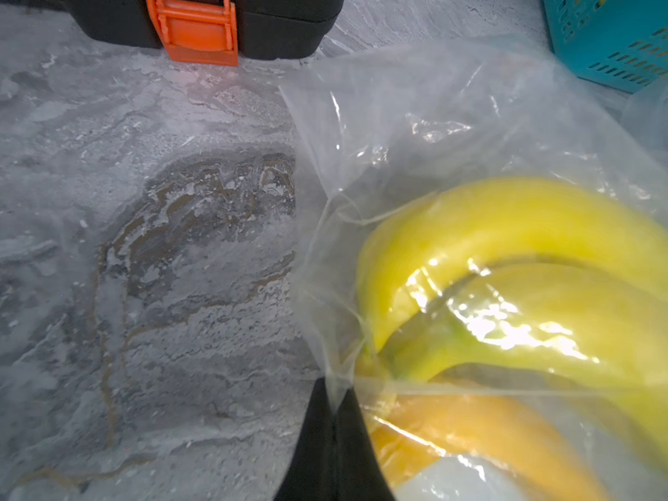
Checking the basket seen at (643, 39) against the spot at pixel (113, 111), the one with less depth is the spot at pixel (113, 111).
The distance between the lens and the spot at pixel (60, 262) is 12.7 cm.
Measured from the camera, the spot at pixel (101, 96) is 14.2 cm away.
